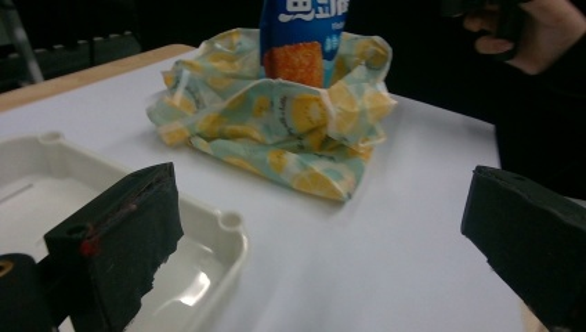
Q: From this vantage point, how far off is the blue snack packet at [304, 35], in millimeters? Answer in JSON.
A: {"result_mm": 287}
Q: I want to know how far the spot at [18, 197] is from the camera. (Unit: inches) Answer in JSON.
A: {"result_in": 8.8}
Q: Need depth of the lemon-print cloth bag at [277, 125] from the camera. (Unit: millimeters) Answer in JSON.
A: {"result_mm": 280}
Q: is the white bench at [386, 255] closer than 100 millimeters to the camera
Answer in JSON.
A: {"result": false}
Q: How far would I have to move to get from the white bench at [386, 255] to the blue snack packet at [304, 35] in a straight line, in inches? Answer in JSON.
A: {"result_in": 8.3}
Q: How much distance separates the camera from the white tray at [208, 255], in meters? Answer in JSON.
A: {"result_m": 0.208}
